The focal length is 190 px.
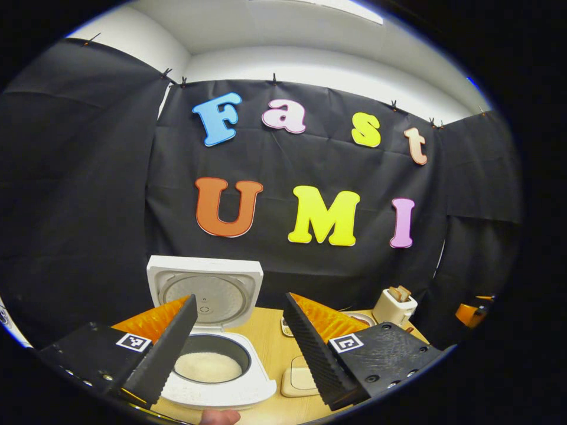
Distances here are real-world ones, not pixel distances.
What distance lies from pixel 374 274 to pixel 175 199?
1.06 m

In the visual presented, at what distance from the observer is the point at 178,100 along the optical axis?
75.8 centimetres

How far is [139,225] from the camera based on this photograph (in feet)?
2.19

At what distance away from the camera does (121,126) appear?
0.48 meters

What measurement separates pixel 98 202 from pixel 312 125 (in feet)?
3.37

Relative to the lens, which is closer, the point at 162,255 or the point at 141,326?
the point at 141,326

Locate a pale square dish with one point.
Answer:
(299, 378)

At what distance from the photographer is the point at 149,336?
2.34 inches

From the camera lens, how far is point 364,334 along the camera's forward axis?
0.07 metres

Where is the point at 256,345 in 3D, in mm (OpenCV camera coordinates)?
(-59, 473, 447)

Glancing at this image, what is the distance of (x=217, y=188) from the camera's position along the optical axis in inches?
31.28

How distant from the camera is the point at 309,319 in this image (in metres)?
0.10

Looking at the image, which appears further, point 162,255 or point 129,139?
point 162,255

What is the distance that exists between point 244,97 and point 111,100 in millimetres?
666

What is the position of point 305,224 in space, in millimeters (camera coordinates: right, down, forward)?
(97, 58, 835)

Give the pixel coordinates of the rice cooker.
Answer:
[219,378]

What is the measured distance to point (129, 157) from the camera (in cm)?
56.6

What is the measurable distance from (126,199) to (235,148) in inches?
22.22

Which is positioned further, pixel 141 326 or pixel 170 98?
pixel 170 98
